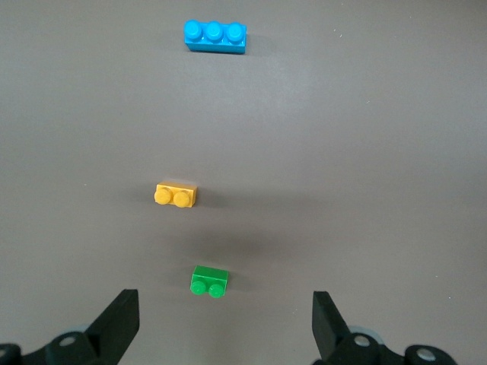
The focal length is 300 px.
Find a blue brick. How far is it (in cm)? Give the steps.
Position in the image: (214, 36)
Endpoints: (184, 35), (246, 38)
Size in pixels = √((246 − 184)² + (38 − 35)²) = 62 px
Physical size ≈ 9.4 cm
Depth = focal length × physical size / size in pixels = 300 × 9.4 / 62 = 45.5 cm
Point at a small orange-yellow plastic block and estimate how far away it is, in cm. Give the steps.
Position in the image: (178, 194)
Endpoints: (155, 191), (195, 197)
Size in pixels = √((195 − 155)² + (197 − 191)²) = 40 px
Physical size ≈ 6.4 cm
Depth = focal length × physical size / size in pixels = 300 × 6.4 / 40 = 48.0 cm
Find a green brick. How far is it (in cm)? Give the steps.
Position in the image: (208, 280)
Endpoints: (192, 279), (226, 285)
Size in pixels = √((226 − 192)² + (285 − 279)²) = 35 px
Physical size ≈ 6.1 cm
Depth = focal length × physical size / size in pixels = 300 × 6.1 / 35 = 52.3 cm
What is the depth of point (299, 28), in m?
0.486
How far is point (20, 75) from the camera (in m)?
0.495
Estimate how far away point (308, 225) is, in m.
0.546
